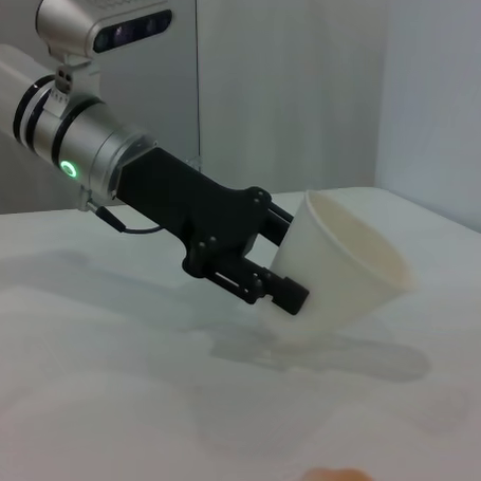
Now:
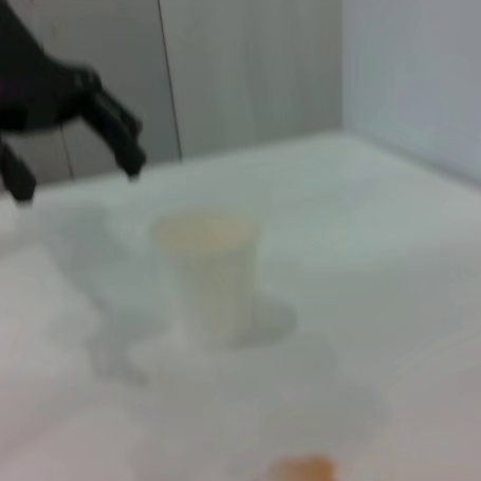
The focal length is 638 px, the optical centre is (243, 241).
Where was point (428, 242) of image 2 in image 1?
[457, 283]
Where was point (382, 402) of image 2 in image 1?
[413, 417]
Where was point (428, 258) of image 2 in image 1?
[458, 296]
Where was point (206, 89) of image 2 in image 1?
[234, 141]
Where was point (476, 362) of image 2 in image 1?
out of view
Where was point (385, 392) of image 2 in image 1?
[416, 409]
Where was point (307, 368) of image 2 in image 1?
[335, 381]
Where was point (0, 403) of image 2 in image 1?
[23, 384]
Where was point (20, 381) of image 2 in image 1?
[45, 366]
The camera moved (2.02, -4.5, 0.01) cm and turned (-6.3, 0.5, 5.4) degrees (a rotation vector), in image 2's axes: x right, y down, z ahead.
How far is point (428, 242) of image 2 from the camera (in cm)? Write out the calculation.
Match in image 1: (457, 283)
Lens distortion: small
With the camera's turn undone = (457, 283) rotated by (6.3, -0.5, -5.4) degrees = (451, 193)
Parallax in y = 193 − 242 = -49 px
Pixels from centre = 193 − 241 = -48 px
Depth = (focal length × move down − pixels from centre × move ahead) / parallax = (638 × (-4.5) − (-48) × 0.01) / (-49) = (-2871 − (-0.48)) / (-49) = -2870.52 / (-49) = 58.6 cm
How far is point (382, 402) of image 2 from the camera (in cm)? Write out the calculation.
Match in image 1: (413, 417)
Lens distortion: small
With the camera's turn undone = (413, 417) rotated by (6.3, -0.5, -5.4) degrees = (415, 327)
Parallax in y = 327 − 402 = -75 px
Pixels from centre = 327 − 241 = 86 px
Depth = (focal length × move down − pixels from centre × move ahead) / parallax = (638 × (-4.5) − 86 × 0.01) / (-75) = (-2871 − 0.86) / (-75) = -2871.86 / (-75) = 38.3 cm
